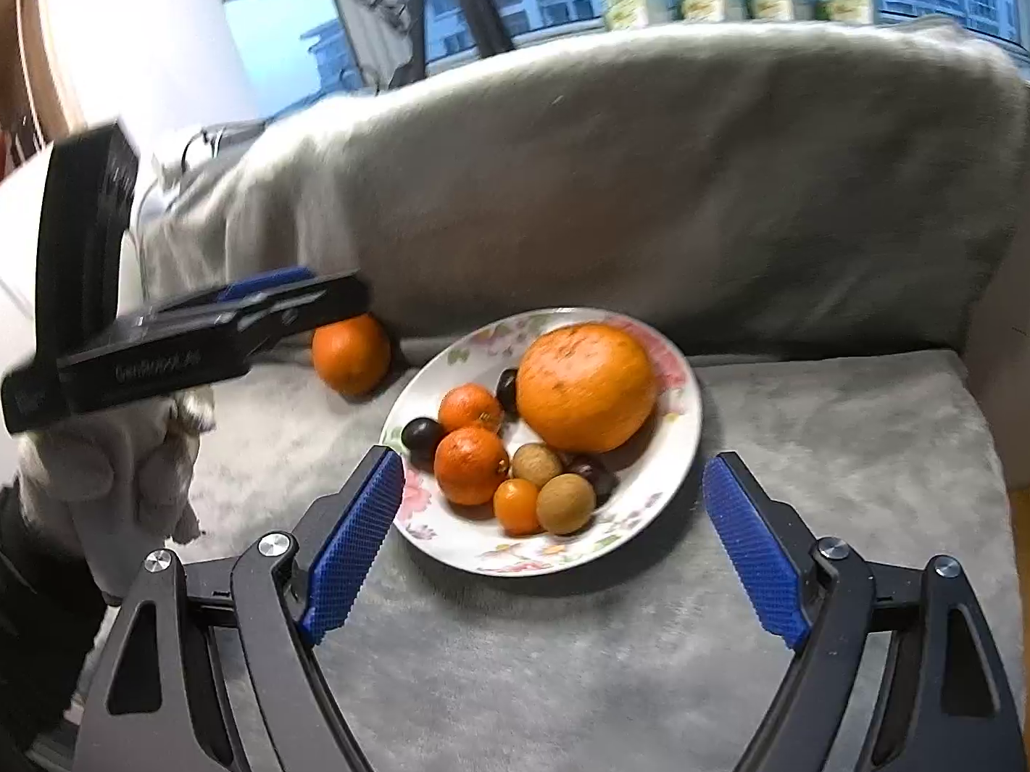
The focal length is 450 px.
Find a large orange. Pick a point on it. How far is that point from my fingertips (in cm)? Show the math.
Where the fingertips would meet: pixel (554, 459), depth ~ 12.9 cm
Large orange: pixel (584, 383), depth ~ 20.2 cm
Ahead = object depth - fingertip depth = 20.2 - 12.9 = 7.3 cm
Right of the fingertips ~ 1.4 cm
Down from the fingertips ~ -1.5 cm
Total distance = sqrt(ahead**2 + right**2 + down**2) = sqrt(7.3**2 + 1.4**2 + (-1.5)**2) = 7.6 cm
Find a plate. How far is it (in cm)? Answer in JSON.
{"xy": [653, 462], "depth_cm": 20.5}
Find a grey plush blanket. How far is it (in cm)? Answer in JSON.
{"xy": [612, 688], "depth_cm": 14.0}
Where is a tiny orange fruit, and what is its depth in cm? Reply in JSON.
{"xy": [351, 351], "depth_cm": 30.4}
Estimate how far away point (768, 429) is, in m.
0.22
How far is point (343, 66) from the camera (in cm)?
83.9
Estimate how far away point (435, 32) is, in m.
0.87
